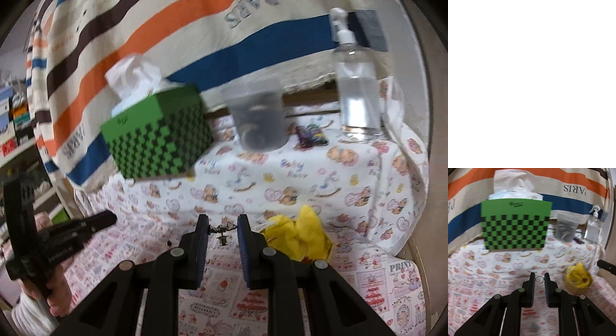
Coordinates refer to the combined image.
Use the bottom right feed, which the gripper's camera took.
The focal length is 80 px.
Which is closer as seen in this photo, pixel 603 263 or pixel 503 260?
pixel 603 263

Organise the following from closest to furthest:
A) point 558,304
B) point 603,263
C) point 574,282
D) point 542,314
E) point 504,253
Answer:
1. point 558,304
2. point 603,263
3. point 542,314
4. point 504,253
5. point 574,282

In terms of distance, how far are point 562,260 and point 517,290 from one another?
26.7 centimetres

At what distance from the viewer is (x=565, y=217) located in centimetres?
23.8

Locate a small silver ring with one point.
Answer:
(539, 279)

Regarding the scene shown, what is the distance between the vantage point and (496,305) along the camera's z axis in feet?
0.181

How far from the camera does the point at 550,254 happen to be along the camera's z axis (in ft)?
0.908

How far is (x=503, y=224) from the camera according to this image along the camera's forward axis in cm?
17.5

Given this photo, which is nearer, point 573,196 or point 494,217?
point 494,217

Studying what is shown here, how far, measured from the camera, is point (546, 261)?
0.287 m

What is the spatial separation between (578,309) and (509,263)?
242 millimetres

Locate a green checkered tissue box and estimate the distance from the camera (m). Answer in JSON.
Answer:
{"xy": [514, 225], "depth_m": 0.181}

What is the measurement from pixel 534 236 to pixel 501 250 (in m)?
0.109

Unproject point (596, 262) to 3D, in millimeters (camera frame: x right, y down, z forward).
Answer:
(404, 61, 374)

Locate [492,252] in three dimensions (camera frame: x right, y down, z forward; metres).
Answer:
(-0.123, 0.000, 0.228)

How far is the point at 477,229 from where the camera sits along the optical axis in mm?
216

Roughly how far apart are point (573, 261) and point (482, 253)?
369 mm

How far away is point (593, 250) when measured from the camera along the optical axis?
0.317m

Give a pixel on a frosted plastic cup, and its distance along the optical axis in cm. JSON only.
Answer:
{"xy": [566, 228], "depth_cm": 26.2}

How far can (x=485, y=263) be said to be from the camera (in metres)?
0.239

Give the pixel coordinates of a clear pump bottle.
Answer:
(592, 228)
